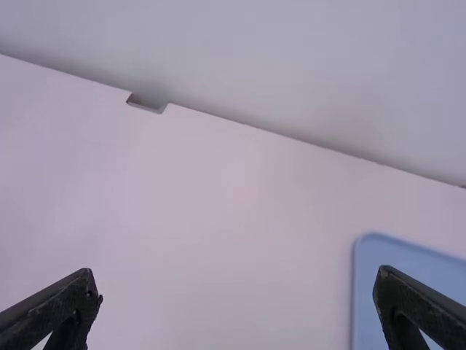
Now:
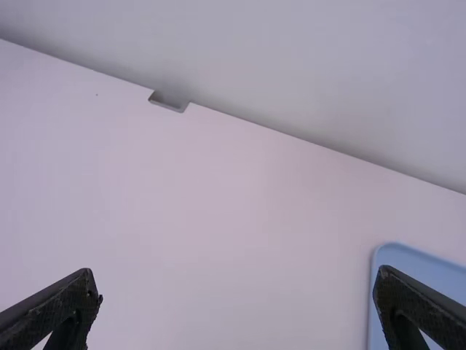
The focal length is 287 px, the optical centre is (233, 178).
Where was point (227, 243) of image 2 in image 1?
[210, 242]
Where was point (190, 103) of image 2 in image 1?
[169, 104]
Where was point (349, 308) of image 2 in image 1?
[333, 299]
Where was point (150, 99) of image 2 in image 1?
[128, 101]
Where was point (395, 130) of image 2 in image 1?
[372, 122]
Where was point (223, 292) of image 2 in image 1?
[208, 291]
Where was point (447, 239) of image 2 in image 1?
[426, 227]
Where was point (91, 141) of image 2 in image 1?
[68, 147]
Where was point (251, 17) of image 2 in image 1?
[224, 15]
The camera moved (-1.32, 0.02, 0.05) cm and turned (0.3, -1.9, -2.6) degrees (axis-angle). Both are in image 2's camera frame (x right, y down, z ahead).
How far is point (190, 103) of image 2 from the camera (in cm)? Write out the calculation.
In image 1: (169, 104)
Lens distortion: small
Corrected for the turn = (169, 104) rotated by (-0.3, 1.9, 2.6) degrees = (182, 103)
Disparity in x = 182 − 190 = -8 px, too small to triangulate
Depth by eye ≈ 49.1 cm
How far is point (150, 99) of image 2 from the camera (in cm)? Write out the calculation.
In image 1: (128, 101)
Lens distortion: small
Corrected for the turn = (128, 101) rotated by (-0.3, 1.9, 2.6) degrees = (142, 99)
Disparity in x = 142 − 150 = -8 px, too small to triangulate
Depth by eye ≈ 48.3 cm
